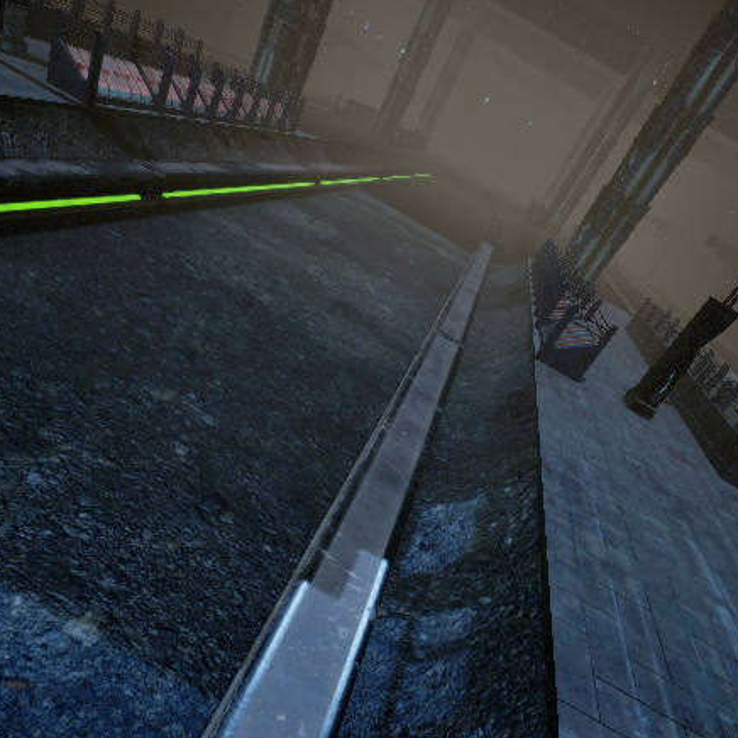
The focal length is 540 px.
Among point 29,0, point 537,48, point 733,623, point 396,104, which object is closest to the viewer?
point 733,623

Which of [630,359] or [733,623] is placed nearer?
[733,623]

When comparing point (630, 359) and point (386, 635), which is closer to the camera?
point (386, 635)

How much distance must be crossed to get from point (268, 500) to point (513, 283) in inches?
635

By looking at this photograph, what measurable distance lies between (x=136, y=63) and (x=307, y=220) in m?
5.30

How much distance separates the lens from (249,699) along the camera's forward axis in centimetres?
306

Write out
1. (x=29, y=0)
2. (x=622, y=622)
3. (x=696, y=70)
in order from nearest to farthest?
(x=622, y=622) → (x=29, y=0) → (x=696, y=70)

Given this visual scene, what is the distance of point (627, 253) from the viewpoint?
229 ft

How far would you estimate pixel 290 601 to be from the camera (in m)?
3.80

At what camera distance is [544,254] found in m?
19.2

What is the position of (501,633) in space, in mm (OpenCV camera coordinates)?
(1175, 2353, 4510)

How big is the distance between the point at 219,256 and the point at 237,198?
4125 mm

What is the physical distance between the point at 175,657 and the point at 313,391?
4645mm

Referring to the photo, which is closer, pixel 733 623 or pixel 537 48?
pixel 733 623

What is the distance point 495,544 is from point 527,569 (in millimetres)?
667

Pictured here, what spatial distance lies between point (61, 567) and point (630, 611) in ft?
16.4

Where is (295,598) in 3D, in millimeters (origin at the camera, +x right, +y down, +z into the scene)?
(-542, 1708, 3840)

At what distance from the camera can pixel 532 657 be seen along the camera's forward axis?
4.11 meters

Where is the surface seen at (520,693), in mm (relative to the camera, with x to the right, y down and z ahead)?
(1161, 2492, 3856)

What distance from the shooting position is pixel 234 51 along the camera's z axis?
43592mm

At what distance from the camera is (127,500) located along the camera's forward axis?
4.89m

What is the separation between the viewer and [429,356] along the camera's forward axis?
9.33 m

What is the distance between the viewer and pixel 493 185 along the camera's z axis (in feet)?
200
